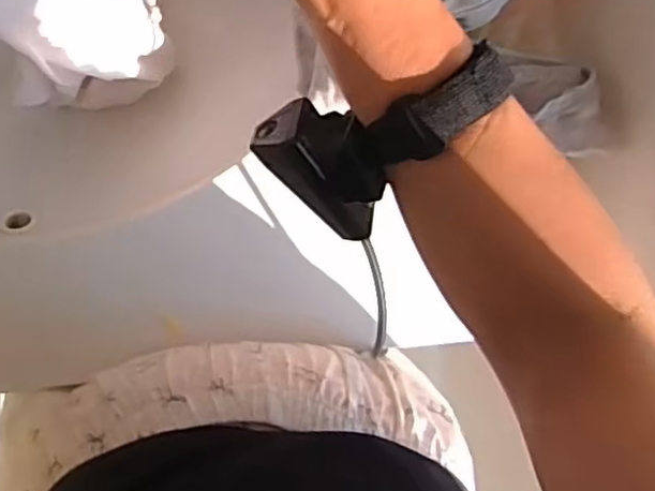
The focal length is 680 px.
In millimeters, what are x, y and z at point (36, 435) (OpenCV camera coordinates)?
(-182, 119, 418)

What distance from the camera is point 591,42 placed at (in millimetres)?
464

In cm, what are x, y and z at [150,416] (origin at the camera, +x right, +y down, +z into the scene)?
(-10.1, 9.4, 38.5)

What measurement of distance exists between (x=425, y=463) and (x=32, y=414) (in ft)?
0.790

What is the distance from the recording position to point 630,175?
0.459m

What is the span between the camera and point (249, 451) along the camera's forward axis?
1.235 feet

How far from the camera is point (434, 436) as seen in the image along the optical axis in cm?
45.4

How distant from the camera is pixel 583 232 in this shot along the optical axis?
310 mm

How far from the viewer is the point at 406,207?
327 mm

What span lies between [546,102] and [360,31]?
0.661ft

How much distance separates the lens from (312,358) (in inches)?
17.18

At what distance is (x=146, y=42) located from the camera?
17.47 inches

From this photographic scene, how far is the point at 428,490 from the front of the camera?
0.405 meters

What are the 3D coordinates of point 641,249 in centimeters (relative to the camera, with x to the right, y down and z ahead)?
(17.9, -0.3, 46.3)
